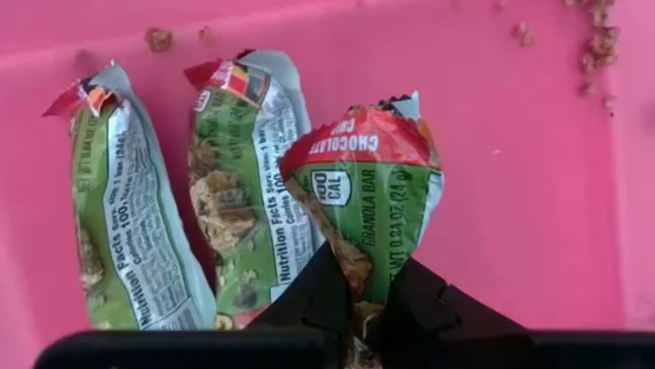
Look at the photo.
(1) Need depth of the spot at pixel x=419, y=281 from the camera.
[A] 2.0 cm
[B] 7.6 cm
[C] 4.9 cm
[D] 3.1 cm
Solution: B
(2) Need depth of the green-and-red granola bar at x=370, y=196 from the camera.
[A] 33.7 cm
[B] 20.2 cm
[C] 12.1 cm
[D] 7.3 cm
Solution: D
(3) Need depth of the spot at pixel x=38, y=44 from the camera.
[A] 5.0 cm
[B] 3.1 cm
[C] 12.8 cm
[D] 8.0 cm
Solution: C
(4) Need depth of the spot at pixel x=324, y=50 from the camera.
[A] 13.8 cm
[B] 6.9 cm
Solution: A
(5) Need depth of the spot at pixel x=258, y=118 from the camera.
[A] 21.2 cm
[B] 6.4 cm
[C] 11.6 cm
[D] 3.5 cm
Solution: C
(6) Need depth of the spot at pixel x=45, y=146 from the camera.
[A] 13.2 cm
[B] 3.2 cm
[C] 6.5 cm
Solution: A
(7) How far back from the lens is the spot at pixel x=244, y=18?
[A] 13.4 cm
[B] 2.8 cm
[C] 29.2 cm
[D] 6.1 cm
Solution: A
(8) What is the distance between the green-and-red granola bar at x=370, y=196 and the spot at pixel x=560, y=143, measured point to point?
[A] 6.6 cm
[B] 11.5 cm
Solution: B
